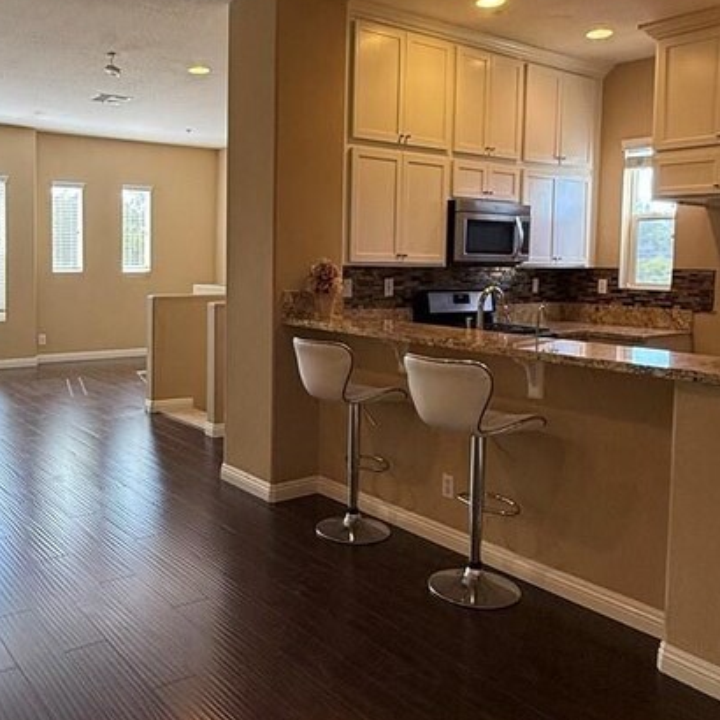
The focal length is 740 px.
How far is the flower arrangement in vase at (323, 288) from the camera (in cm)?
435.2
